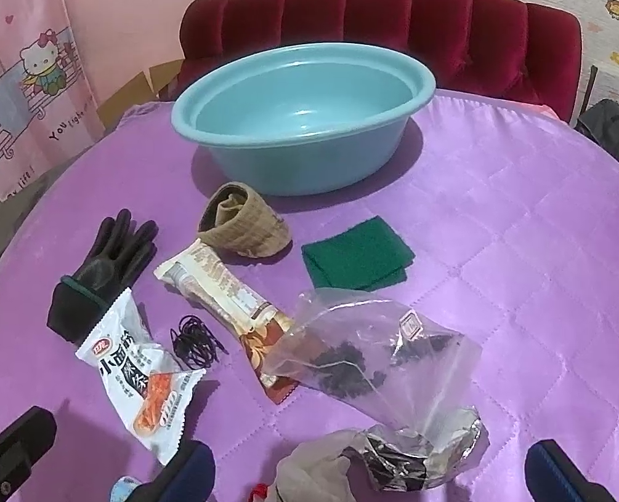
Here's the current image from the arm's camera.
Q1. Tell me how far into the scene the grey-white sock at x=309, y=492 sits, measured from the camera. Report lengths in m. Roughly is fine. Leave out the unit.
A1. 0.16

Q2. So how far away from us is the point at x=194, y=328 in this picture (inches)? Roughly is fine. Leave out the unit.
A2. 11

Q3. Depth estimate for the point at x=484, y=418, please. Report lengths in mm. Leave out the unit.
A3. 203

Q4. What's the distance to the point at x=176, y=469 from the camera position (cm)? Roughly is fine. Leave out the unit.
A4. 8

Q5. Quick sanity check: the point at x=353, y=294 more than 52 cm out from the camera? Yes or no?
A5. No.

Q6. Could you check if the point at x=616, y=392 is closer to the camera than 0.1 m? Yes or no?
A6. No.

